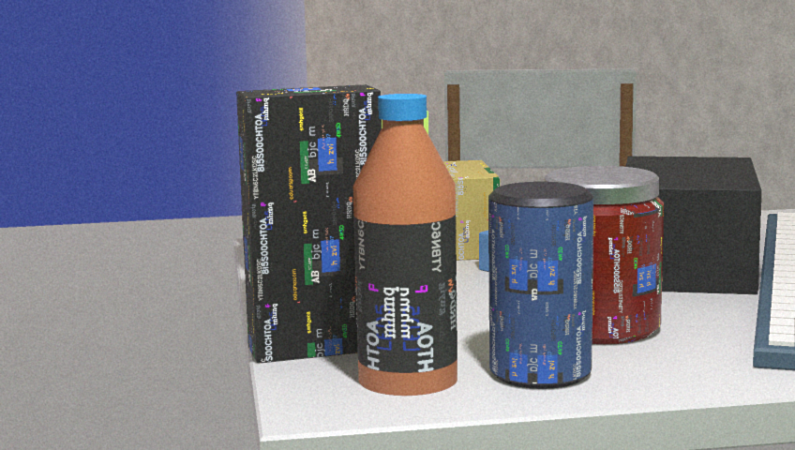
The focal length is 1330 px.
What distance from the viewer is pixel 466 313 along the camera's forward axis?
1.010 metres

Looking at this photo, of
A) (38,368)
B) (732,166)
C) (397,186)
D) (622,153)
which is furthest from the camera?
(38,368)

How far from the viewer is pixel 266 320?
89.7 centimetres

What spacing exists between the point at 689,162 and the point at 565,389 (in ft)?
1.243

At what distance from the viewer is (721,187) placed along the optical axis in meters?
1.036

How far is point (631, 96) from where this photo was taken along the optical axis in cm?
290.9

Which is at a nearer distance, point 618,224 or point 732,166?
point 618,224

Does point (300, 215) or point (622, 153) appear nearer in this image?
point (300, 215)

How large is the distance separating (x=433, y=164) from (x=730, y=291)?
0.342 metres

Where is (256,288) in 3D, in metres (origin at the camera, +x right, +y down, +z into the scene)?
(-0.094, 0.042, 0.891)

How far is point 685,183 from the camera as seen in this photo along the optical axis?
1058 millimetres

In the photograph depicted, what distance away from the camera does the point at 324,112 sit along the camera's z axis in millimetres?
879

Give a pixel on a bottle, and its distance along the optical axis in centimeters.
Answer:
[405,258], 81.4 centimeters

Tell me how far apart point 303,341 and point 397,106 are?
0.190 meters

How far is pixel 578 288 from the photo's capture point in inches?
32.67

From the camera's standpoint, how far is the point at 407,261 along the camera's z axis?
2.672 feet

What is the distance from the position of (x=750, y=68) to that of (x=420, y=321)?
3.701 metres

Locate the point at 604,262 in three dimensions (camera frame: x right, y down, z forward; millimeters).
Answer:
(141, 25, 909)
